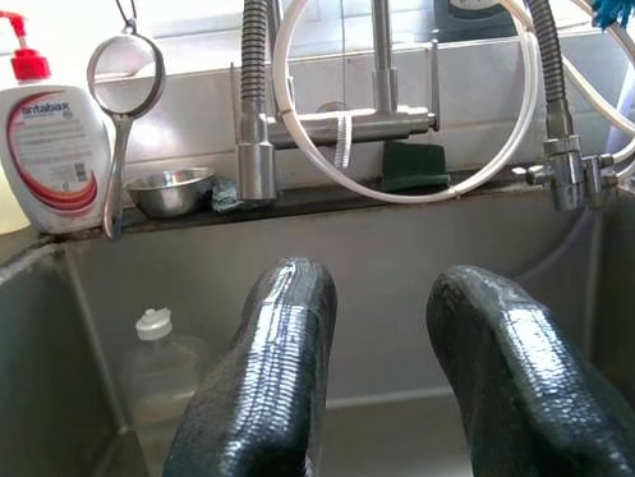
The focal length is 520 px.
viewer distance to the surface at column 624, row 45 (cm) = 36.0
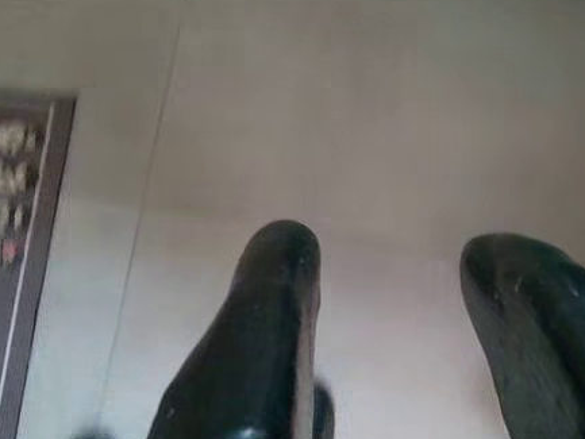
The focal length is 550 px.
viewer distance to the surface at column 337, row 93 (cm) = 67.0
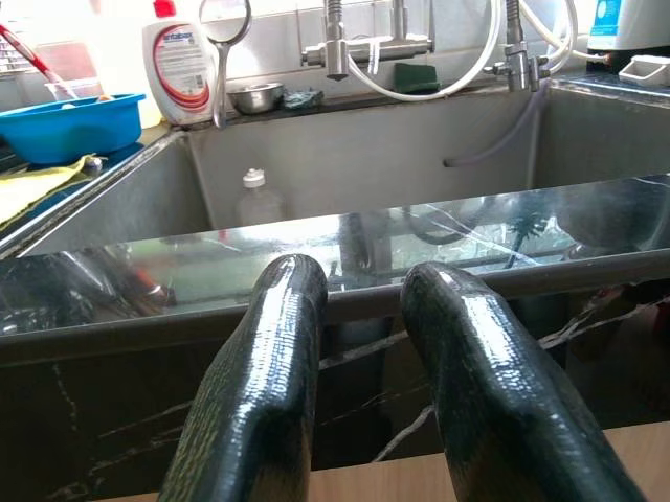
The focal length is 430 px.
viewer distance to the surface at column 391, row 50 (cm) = 58.1
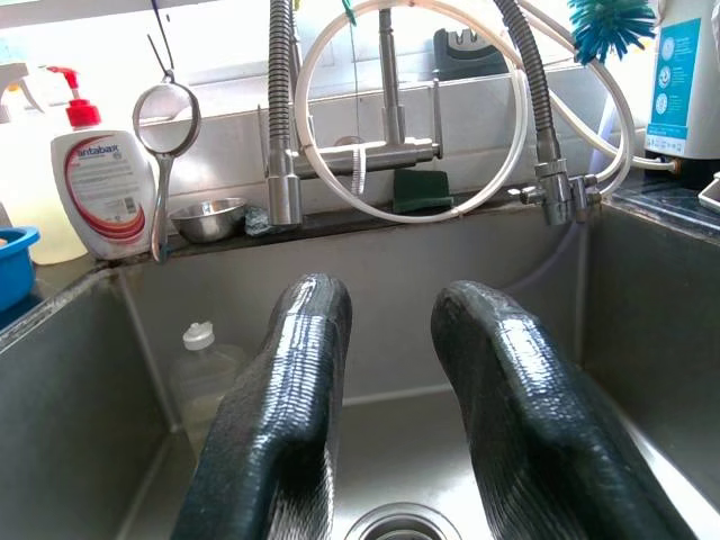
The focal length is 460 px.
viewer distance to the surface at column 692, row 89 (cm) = 40.2
